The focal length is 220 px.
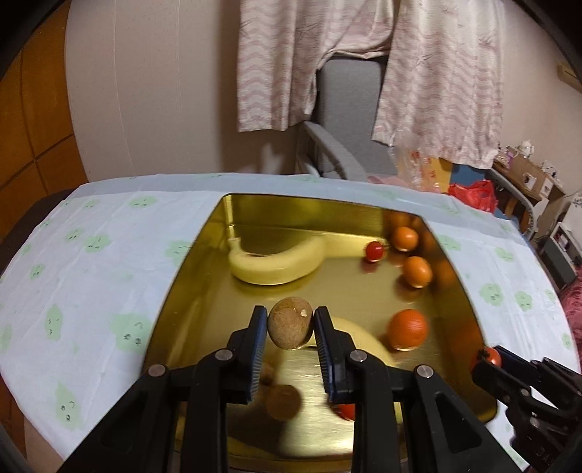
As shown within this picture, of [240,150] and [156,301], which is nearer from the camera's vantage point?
[156,301]

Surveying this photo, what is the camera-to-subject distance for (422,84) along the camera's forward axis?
644 millimetres

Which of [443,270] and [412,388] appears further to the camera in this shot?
[443,270]

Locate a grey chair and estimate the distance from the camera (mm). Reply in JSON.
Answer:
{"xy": [349, 120], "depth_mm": 796}

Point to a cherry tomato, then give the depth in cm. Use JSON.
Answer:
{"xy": [374, 251], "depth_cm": 26.2}

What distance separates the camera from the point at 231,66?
771 millimetres

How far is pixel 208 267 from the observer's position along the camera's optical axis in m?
0.243

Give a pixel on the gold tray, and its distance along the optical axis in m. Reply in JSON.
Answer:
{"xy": [198, 280], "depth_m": 0.217}

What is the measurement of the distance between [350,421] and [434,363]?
109 mm

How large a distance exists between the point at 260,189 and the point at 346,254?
0.671 ft

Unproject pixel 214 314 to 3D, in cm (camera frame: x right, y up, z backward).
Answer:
(-7.3, -6.0, -20.6)

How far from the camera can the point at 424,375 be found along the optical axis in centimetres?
6.1

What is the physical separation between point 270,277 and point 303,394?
11.5 centimetres

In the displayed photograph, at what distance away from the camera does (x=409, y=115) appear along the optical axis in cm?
75.2

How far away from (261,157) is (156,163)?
635 mm

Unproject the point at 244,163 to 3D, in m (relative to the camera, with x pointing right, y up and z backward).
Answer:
(-0.250, 0.512, -1.176)

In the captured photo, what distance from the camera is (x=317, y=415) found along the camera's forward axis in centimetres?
14.4

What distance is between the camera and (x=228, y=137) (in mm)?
1051

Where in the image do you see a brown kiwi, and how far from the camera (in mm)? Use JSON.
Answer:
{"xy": [289, 320], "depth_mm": 113}

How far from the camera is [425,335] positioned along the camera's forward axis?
170 millimetres

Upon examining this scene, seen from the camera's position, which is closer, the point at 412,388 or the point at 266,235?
the point at 412,388
